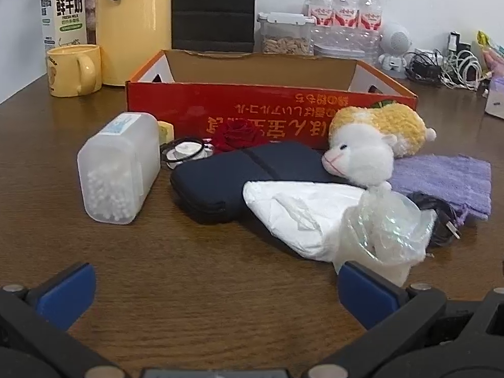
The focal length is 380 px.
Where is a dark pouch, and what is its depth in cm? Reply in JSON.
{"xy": [246, 177], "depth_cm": 30.4}
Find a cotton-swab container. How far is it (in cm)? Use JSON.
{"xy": [118, 169], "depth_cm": 27.1}
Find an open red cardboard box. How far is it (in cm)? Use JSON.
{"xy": [271, 116], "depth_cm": 40.4}
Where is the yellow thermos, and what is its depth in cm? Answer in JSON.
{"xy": [134, 3], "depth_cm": 59.0}
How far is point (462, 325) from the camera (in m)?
0.078
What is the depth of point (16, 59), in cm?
86.1
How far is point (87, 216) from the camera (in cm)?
29.7
